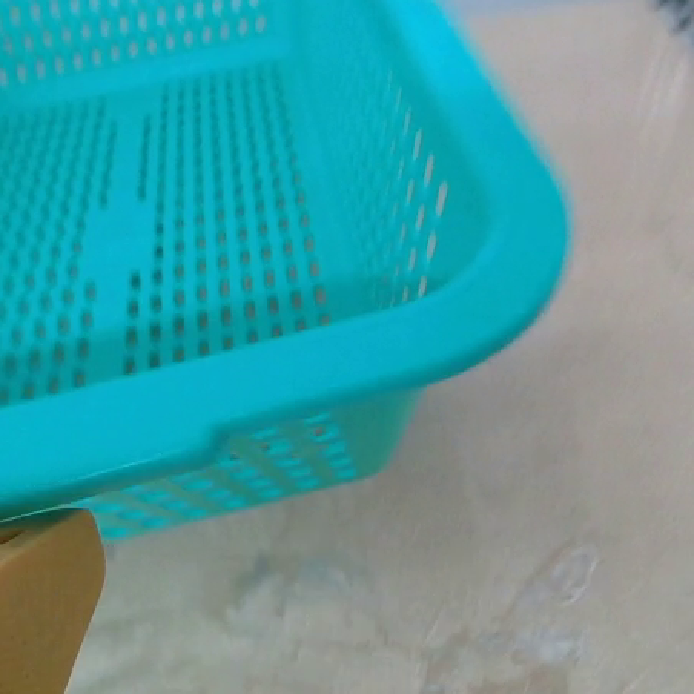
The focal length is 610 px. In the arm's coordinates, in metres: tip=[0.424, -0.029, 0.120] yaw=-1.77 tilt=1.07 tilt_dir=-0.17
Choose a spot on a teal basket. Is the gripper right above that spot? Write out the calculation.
Teal basket: pixel (234, 203)
Going straight down, the gripper lands at: (423, 638)
Offset right in the image: about -0.088 m
Offset up in the image: about 0.183 m
Image right, in the arm's axes = (cos(yaw), sin(yaw)) = (cos(-1.77), sin(-1.77)) = (-0.198, -0.980)
Image up, in the arm's axes = (-sin(yaw), cos(yaw)) = (0.980, -0.198)
Move = offset right * image right + offset up * image up = -0.088 * (-0.198, -0.980) + 0.183 * (0.980, -0.198) = (0.197, 0.050) m
Target = tip + move = (0.424, -0.029) + (0.197, 0.050) = (0.621, 0.021) m
Length of the move = sqrt(0.197^2 + 0.050^2) = 0.203 m
Lined up (within 0.02 m)? 0.203 >= 0.02, so no
